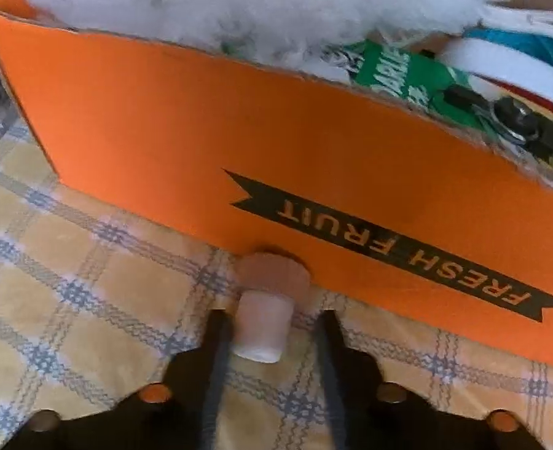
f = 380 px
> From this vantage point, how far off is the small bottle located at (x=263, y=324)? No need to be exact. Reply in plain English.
Around 11 centimeters.
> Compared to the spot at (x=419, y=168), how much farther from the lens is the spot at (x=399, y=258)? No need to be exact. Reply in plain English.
The spot at (x=399, y=258) sits 3 centimeters further back.
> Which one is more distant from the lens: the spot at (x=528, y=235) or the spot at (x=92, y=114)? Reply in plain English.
I'd go with the spot at (x=92, y=114).
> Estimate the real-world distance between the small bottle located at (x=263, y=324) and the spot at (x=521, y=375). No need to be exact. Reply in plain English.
That's roughly 11 centimeters.
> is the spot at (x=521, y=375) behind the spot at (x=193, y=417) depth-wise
yes
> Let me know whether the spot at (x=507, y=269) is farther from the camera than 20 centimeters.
no
